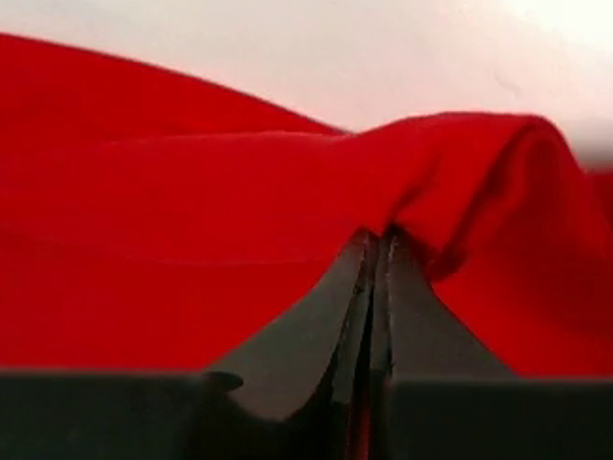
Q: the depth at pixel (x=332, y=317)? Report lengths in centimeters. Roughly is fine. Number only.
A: 10
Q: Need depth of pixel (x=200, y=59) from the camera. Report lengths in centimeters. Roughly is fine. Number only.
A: 32
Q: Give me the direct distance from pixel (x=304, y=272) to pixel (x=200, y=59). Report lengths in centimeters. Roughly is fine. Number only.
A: 10
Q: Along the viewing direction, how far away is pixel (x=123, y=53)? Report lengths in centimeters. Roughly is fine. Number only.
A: 35
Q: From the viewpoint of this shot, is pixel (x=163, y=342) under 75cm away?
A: Yes
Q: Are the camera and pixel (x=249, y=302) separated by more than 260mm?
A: Yes
